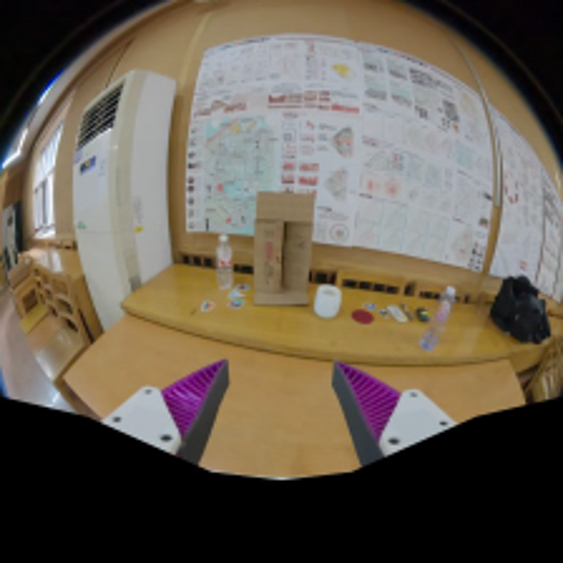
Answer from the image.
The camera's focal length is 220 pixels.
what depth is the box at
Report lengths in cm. 87.8 cm
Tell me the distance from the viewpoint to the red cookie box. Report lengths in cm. not found
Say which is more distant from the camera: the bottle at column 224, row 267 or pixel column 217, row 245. pixel column 217, row 245
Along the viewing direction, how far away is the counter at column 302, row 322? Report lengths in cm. 74.7 cm
